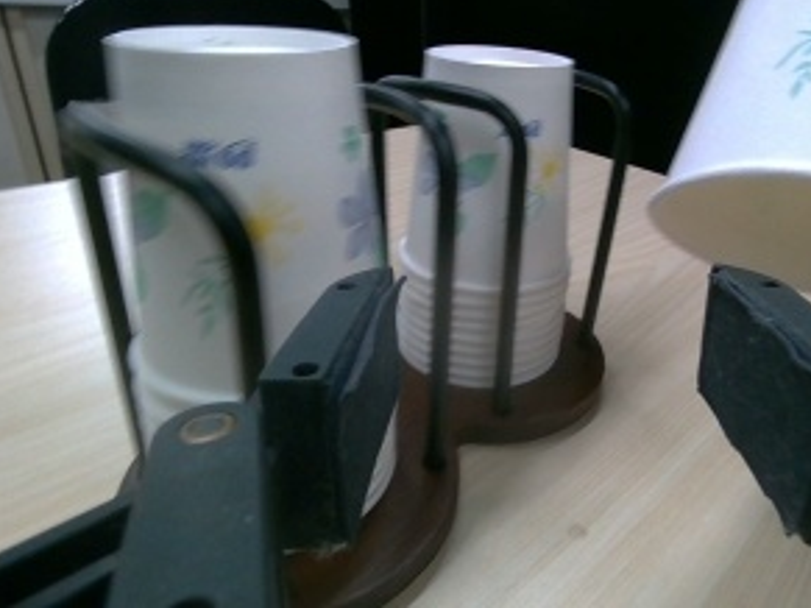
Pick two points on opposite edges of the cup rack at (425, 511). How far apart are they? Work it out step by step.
Real size ~ 14.2 cm
Edge pixels: (428, 566), (504, 103)
Size in the image = sqrt((504 - 428)**2 + (566 - 103)**2) = 469 px
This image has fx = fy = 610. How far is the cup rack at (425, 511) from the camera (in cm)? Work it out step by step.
Distance = focal length * real size / size in the image = 610 * 14.2 / 469 = 18.5 cm
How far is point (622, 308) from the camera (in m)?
0.338
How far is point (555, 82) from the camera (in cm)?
20.9
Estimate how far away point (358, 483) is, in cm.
7.8
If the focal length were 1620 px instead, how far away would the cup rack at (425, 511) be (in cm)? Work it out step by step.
Distance = focal length * real size / size in the image = 1620 * 14.2 / 469 = 49.0 cm
